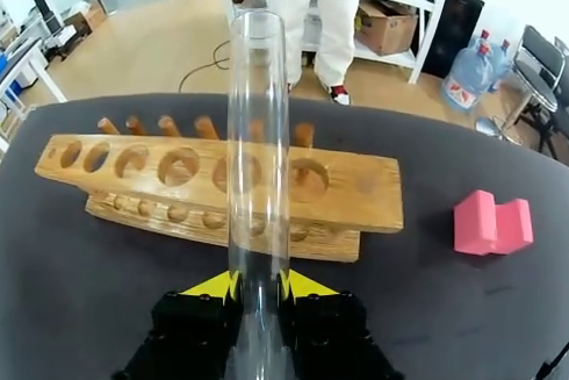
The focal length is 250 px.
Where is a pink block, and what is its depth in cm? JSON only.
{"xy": [474, 212], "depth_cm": 14.1}
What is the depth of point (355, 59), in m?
1.404
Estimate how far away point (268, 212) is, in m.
0.092
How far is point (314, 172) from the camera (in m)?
0.109
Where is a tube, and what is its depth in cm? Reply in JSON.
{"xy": [257, 98], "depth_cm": 9.7}
